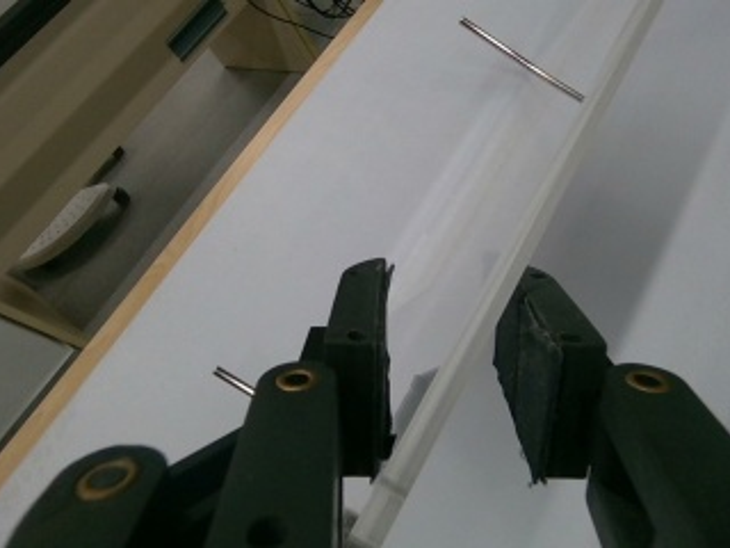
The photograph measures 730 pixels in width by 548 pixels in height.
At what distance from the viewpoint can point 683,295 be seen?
9.62 inches

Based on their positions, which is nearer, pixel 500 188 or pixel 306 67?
pixel 500 188

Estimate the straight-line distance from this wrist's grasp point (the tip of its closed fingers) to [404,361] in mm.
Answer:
192

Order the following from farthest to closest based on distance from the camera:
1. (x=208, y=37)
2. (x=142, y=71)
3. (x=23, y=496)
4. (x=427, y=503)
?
(x=208, y=37) > (x=142, y=71) > (x=23, y=496) > (x=427, y=503)

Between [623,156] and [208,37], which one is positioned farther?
[208,37]

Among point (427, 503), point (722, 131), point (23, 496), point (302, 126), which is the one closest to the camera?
point (427, 503)

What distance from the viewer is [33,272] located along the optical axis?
1.847 metres

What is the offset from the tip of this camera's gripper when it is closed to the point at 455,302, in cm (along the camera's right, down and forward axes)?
(4.0, 1.0, 19.1)

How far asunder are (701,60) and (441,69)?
20.0 centimetres

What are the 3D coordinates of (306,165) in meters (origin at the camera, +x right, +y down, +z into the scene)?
(-0.051, -0.097, 0.445)

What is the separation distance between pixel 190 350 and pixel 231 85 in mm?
1796

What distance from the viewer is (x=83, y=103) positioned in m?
1.265

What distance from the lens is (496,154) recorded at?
0.352m

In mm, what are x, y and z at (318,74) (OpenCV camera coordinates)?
(-51, -222, 554)

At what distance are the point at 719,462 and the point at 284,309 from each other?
329mm

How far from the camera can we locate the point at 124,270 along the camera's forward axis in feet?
5.283

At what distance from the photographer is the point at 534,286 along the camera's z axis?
9.2 cm

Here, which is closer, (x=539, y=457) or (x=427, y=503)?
(x=539, y=457)

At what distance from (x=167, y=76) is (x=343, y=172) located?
47.17 inches

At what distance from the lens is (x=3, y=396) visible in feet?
4.268

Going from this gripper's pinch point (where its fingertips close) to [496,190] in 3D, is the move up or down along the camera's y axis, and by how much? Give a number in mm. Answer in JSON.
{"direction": "up", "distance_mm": 65}

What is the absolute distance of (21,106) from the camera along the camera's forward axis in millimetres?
1174

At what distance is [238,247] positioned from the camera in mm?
428

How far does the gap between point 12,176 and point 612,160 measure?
133.8cm

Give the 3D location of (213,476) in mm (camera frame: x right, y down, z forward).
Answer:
(-20, 27, 66)

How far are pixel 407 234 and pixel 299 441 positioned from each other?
29.8cm

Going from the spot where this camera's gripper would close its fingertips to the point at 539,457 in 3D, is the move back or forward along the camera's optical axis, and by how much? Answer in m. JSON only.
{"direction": "back", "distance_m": 0.032}
